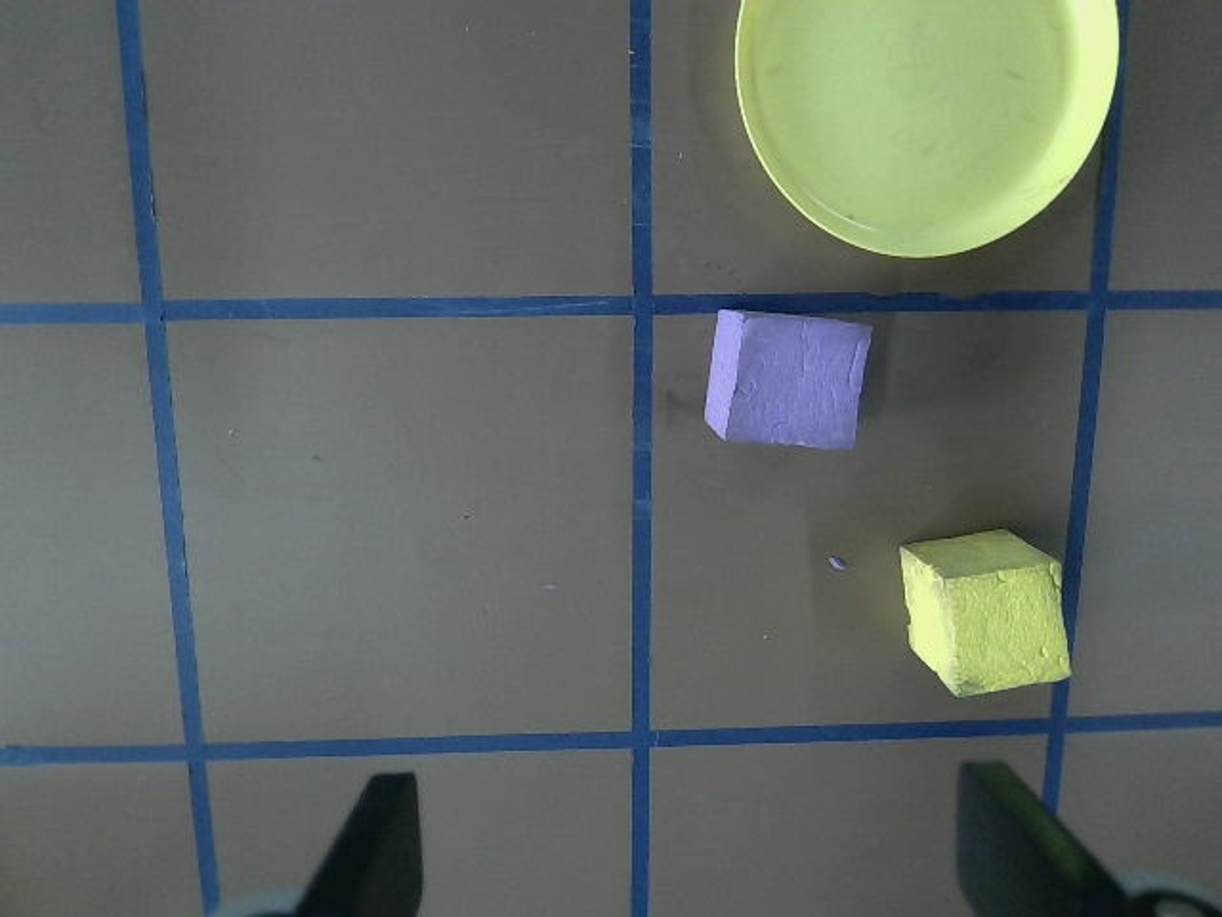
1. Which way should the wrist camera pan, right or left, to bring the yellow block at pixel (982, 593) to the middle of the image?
Right.
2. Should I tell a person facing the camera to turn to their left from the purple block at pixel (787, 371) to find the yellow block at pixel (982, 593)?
Yes.
